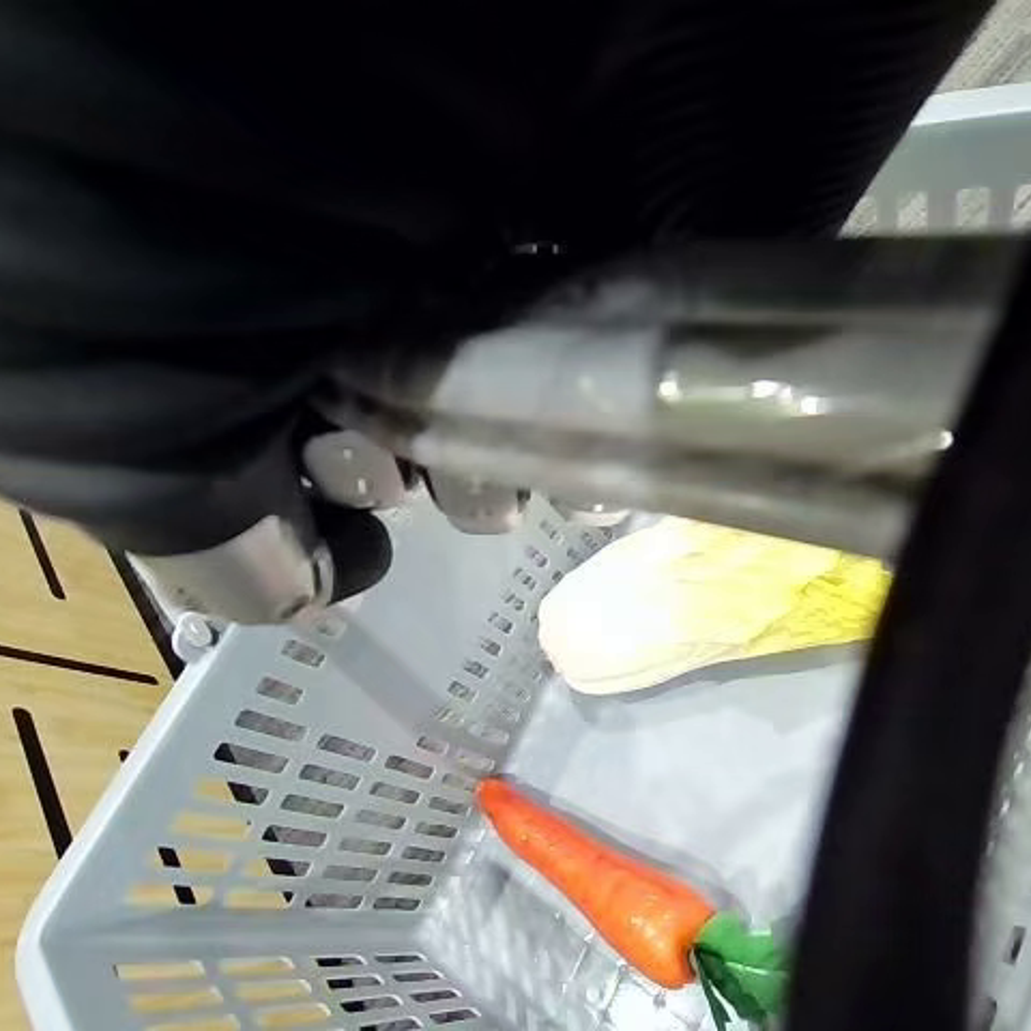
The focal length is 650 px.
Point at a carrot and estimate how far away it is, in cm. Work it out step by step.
Pixel: (649, 913)
Endpoints: (477, 788), (690, 948)
Apparent size = √((690 - 477)² + (948 - 788)²) = 266 px
Real size ≈ 12.4 cm
Distance = focal length · real size / apparent size = 650 · 12.4 / 266 = 30.3 cm
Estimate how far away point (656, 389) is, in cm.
6.0
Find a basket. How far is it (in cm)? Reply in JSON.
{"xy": [252, 828], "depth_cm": 25.6}
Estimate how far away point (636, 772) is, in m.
0.330
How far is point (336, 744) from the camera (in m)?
0.291
